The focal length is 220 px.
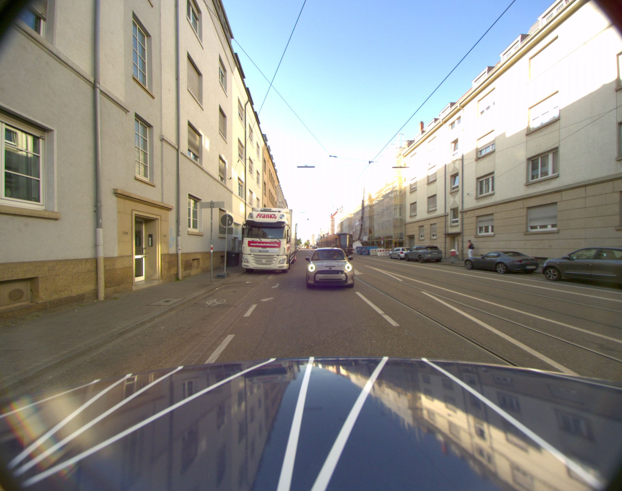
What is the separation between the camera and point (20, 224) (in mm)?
4036

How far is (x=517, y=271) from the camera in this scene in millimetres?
11485

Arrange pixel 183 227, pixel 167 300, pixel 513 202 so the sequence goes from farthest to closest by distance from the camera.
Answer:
1. pixel 513 202
2. pixel 183 227
3. pixel 167 300

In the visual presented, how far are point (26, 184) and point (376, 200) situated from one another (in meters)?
38.3

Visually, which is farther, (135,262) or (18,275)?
(135,262)

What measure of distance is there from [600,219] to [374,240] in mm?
34139

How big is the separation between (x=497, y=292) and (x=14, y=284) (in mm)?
12376

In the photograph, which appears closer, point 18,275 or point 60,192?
point 18,275

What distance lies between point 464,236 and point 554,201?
7300mm

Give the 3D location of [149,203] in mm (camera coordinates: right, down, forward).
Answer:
(-5619, -1531, 7524)

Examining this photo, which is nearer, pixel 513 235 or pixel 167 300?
pixel 167 300

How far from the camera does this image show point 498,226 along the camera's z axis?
16.4m

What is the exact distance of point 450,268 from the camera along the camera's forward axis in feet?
52.4

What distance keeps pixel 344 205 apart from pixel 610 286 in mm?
61295

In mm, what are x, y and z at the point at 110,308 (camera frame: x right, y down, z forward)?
(-5086, 1516, 5509)

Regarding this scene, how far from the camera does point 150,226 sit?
7784 millimetres

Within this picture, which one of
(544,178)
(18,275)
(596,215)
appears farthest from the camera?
(544,178)

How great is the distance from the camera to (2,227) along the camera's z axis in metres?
3.85

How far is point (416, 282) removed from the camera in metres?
9.54

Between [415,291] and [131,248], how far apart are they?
930 centimetres

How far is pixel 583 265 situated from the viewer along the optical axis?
8565 millimetres

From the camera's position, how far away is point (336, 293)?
7.55 metres

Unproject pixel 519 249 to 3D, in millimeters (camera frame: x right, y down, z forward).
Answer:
(14098, 137, 14862)
